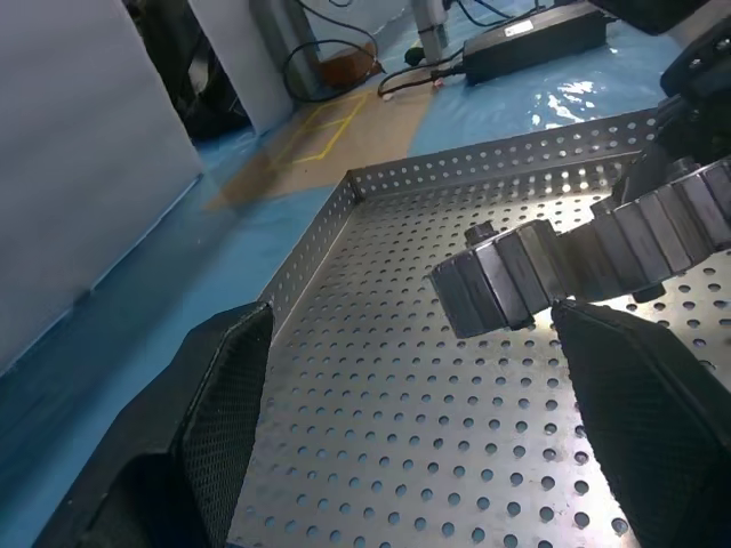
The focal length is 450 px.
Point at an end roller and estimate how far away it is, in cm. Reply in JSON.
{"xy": [503, 274], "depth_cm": 13.5}
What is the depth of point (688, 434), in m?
0.061
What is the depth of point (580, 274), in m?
0.138
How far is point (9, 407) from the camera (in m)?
0.460
